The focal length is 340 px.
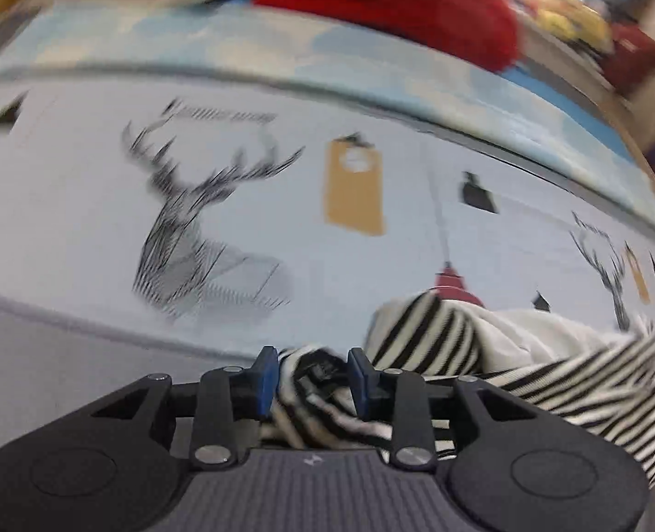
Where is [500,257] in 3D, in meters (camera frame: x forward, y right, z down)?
(0.374, 0.204, -0.011)

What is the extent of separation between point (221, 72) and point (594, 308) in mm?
623

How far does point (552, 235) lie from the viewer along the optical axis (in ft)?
1.423

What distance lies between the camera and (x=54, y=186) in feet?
0.857

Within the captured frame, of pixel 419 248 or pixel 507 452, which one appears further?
pixel 419 248

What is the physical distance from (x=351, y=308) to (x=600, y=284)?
439 millimetres

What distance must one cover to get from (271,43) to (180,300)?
457 millimetres

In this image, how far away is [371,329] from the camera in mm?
276

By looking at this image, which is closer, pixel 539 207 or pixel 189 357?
pixel 189 357

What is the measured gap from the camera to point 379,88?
0.473m

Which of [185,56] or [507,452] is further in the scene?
[185,56]

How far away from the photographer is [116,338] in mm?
215

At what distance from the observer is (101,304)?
224 mm

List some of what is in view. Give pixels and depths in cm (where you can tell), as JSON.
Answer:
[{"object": "black-and-white striped garment", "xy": [554, 379]}, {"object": "printed sheet", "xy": [93, 126], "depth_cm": 31.4}]

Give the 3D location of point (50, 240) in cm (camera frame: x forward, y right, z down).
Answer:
(23.4, -24.5, -2.5)

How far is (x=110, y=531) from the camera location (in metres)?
0.034

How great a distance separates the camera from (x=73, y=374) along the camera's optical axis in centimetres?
19.0

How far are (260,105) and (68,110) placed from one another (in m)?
0.257
